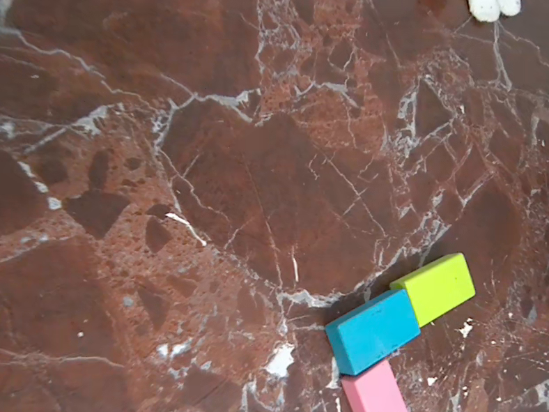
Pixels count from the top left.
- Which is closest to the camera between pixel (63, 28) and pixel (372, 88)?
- Pixel (63, 28)
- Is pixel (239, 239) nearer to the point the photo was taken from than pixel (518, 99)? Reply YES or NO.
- YES
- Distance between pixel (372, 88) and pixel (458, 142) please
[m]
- Around 0.089 meters
